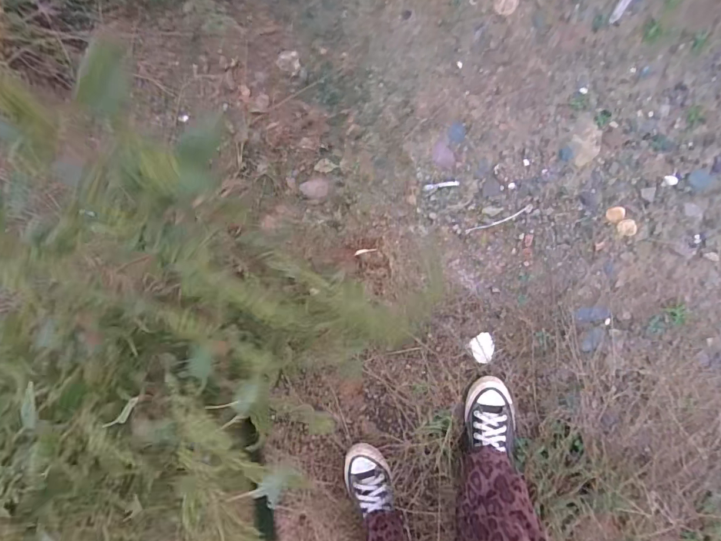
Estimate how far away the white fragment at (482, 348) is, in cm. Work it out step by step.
Edges: (482, 332), (482, 364)
Real size ≈ 6.4 cm
Size in pixels = 364 − 332 = 32 px
Focal length ≈ 430 px
Depth = focal length × real size / size in pixels = 430 × 6.4 / 32 = 86.0 cm
